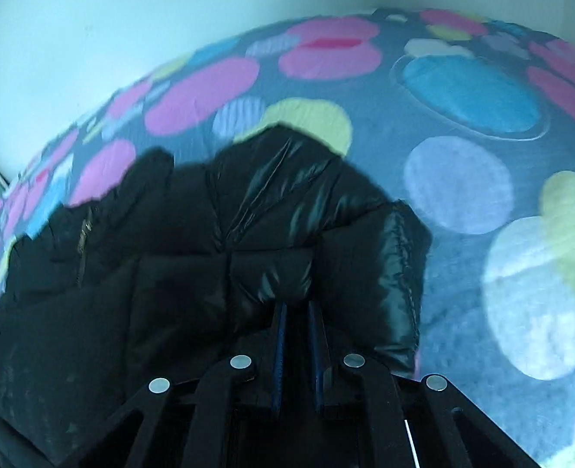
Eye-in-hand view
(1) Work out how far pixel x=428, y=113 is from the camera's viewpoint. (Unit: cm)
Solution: 17.0 centimetres, roughly.
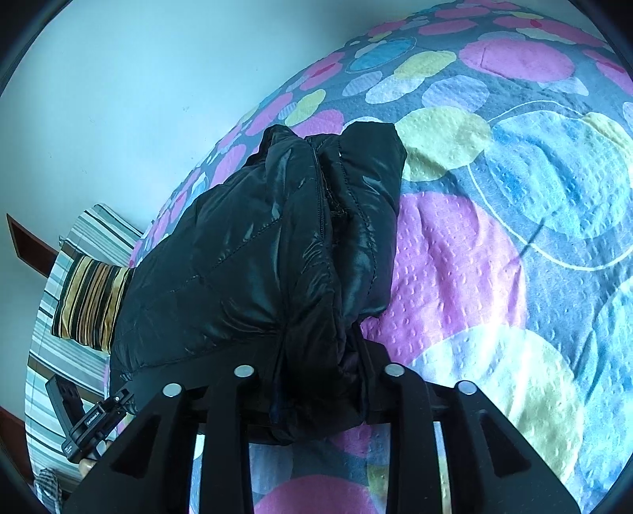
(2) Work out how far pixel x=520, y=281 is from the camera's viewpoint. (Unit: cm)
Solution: 8.5 centimetres, roughly.
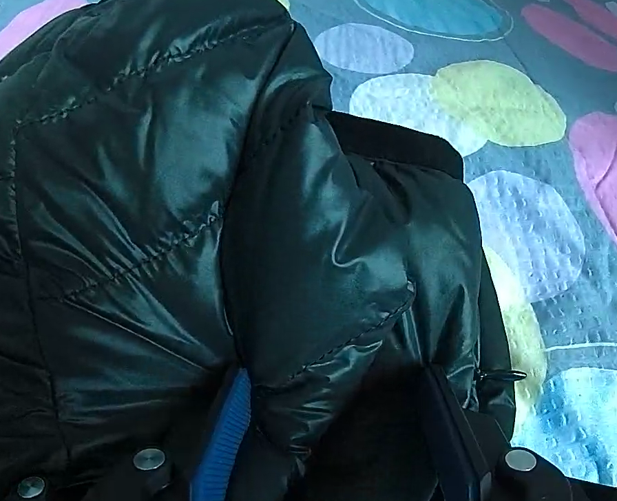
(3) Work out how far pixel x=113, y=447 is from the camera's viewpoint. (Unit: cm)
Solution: 9.2 centimetres, roughly.
